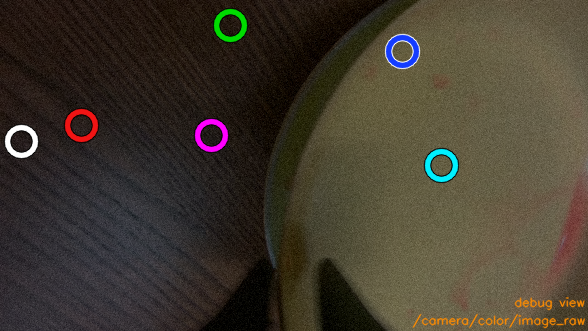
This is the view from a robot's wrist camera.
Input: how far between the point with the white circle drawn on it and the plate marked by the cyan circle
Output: approx. 0.180m
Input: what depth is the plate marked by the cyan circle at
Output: approx. 0.139m
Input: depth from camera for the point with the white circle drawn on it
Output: approx. 0.119m
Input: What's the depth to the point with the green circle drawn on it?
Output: approx. 0.119m
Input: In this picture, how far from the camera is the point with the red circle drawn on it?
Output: approx. 0.121m
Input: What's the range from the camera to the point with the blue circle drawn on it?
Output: approx. 0.118m
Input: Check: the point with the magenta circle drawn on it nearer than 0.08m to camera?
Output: nope
